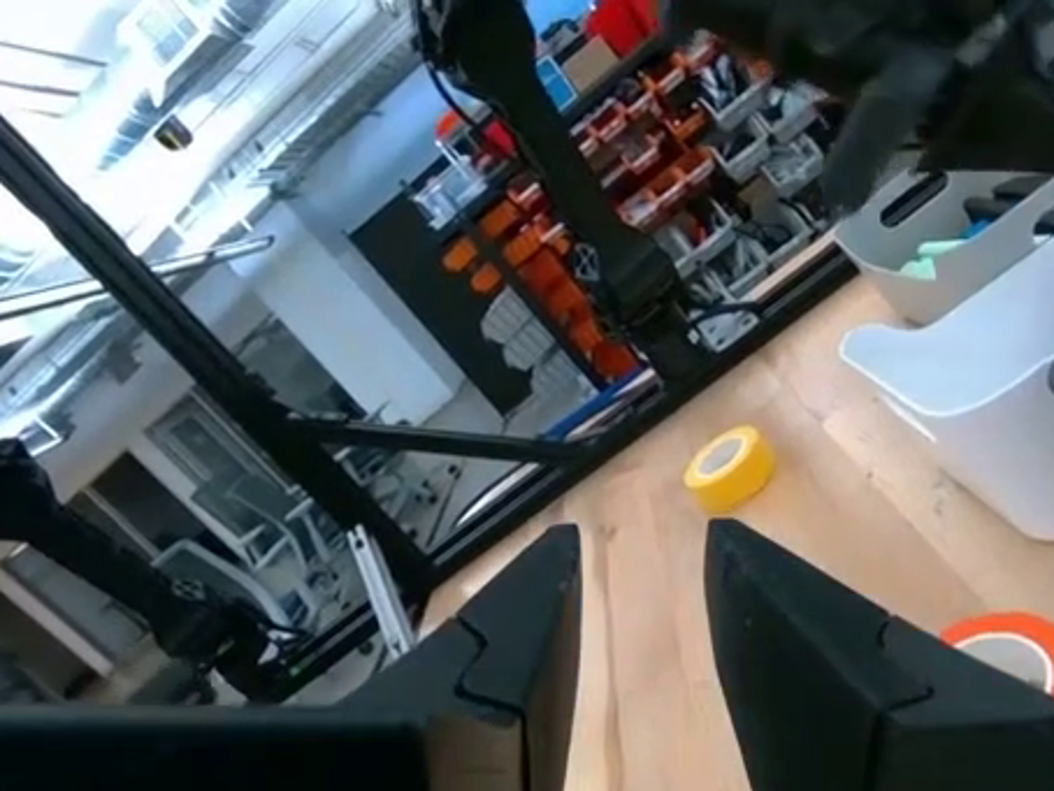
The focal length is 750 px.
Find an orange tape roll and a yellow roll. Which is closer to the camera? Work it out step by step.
Orange tape roll: at (1011, 639), depth: about 25.7 cm
Yellow roll: at (732, 467), depth: about 49.9 cm
Depths: 25.7 < 49.9
Answer: orange tape roll
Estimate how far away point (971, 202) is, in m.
0.537
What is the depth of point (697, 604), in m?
0.448
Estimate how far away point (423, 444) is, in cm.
74.9
